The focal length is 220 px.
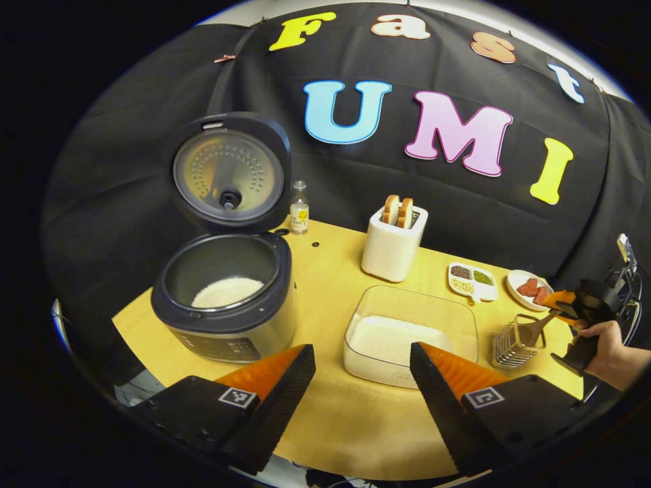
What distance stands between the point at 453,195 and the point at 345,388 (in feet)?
2.36

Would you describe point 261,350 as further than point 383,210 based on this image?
No

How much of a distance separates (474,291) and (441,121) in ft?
2.05

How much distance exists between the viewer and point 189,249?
348mm

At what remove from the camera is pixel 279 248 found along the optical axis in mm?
376

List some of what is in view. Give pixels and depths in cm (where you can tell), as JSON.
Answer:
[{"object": "dark rice cooker", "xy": [227, 318], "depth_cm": 23.4}, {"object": "wire chopstick holder", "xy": [513, 344]}, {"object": "wooden spoon", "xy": [534, 327], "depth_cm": 22.7}, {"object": "small bottle", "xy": [298, 210], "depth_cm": 68.5}, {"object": "white toaster", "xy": [393, 247], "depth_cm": 47.9}]

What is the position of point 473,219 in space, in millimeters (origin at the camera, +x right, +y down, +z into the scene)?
(524, -102, 639)

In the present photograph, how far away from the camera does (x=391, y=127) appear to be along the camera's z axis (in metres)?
0.63

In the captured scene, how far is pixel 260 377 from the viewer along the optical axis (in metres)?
0.09

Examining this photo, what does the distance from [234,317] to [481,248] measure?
32.41 inches

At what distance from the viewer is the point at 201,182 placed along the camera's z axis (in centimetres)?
32.8

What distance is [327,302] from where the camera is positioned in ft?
1.51

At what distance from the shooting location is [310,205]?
0.89m

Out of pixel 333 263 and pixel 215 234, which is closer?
pixel 215 234

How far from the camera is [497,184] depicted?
54.5 centimetres

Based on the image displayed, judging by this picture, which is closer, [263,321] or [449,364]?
[449,364]

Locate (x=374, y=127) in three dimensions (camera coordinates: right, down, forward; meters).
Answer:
(0.153, -0.466, 0.641)

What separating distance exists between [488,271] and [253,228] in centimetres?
71.0
